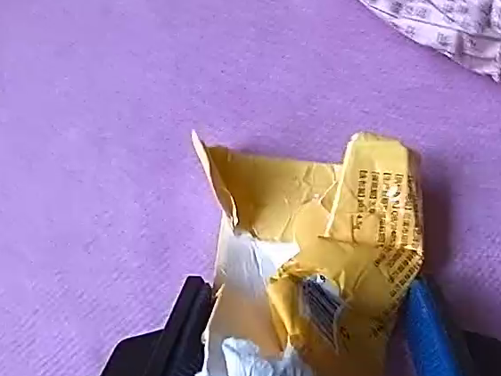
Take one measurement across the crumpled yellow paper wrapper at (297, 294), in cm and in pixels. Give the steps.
Real size ≈ 4.1 cm
Endpoints: (216, 297), (407, 291)
Size in pixels = √((407 − 216)² + (297 − 291)²) = 191 px
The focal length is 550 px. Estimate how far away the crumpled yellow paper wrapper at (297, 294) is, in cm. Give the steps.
Depth = focal length × real size ÷ size in pixels = 550 × 4.1 ÷ 191 = 11.8 cm
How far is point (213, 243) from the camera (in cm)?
13.3
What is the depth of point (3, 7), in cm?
15.9
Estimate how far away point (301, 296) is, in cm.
10.5
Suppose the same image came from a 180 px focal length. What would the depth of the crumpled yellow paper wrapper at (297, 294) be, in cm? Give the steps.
Depth = focal length × real size ÷ size in pixels = 180 × 4.1 ÷ 191 = 3.9 cm
